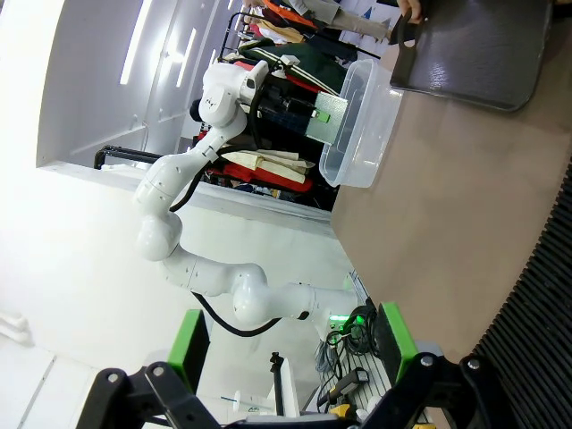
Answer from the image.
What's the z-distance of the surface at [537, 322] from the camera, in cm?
Approximately 25.6 cm.
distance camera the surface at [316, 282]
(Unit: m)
That's 2.163 m.
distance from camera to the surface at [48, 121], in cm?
About 171.8 cm from the camera.
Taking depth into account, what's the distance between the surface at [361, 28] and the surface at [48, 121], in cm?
~292.8 cm
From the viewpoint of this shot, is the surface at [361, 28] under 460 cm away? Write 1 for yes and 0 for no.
1
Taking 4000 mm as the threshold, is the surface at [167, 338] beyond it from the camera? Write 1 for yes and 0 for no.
0
